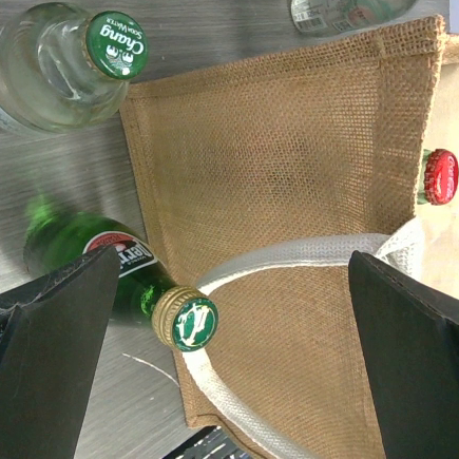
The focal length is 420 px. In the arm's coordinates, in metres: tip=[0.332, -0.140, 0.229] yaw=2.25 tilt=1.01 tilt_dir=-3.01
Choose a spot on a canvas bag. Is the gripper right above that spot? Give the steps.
Canvas bag: at (302, 153)
Going straight down, the gripper lands at: (84, 218)
Error right in the image ≈ 0.081 m
Error up in the image ≈ 0.041 m
Image right, in the arm's axes = (cos(yaw), sin(yaw)) = (cos(2.25), sin(2.25)) = (-0.628, 0.778)
Image up, in the arm's axes = (-sin(yaw), cos(yaw)) = (-0.778, -0.628)
Move = error right × image right + error up × image up = 0.081 × (-0.628, 0.778) + 0.041 × (-0.778, -0.628) = (-0.083, 0.037) m
Target = tip + move = (0.332, -0.140) + (-0.083, 0.037) = (0.249, -0.103) m
Length of the move = √((-0.083)² + 0.037²) = 0.091 m
Lined up (within 0.02 m)? 0.091 ≥ 0.02, so no
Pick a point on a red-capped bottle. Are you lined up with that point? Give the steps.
Red-capped bottle: at (440, 176)
Going straight down, the gripper lands at: (84, 218)
Error right in the image ≈ 0.106 m
Error up in the image ≈ 0.030 m
Image right, in the arm's axes = (cos(yaw), sin(yaw)) = (cos(2.25), sin(2.25)) = (-0.628, 0.778)
Image up, in the arm's axes = (-sin(yaw), cos(yaw)) = (-0.778, -0.628)
Move = error right × image right + error up × image up = 0.106 × (-0.628, 0.778) + 0.030 × (-0.778, -0.628) = (-0.090, 0.064) m
Target = tip + move = (0.332, -0.140) + (-0.090, 0.064) = (0.242, -0.076) m
Length of the move = √((-0.090)² + 0.064²) = 0.110 m
Lined up (within 0.02 m)? 0.110 ≥ 0.02, so no
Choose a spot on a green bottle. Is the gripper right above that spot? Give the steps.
Green bottle: at (70, 236)
Going straight down, the gripper lands at: (84, 218)
Error right in the image ≈ -0.012 m
Error up in the image ≈ -0.010 m
Image right, in the arm's axes = (cos(yaw), sin(yaw)) = (cos(2.25), sin(2.25)) = (-0.628, 0.778)
Image up, in the arm's axes = (-sin(yaw), cos(yaw)) = (-0.778, -0.628)
Move = error right × image right + error up × image up = -0.012 × (-0.628, 0.778) + (-0.010) × (-0.778, -0.628) = (0.015, -0.003) m
Target = tip + move = (0.332, -0.140) + (0.015, -0.003) = (0.347, -0.143) m
Length of the move = √(0.015² + (-0.003)²) = 0.015 m
Lined up (within 0.02 m)? 0.015 < 0.02, so yes
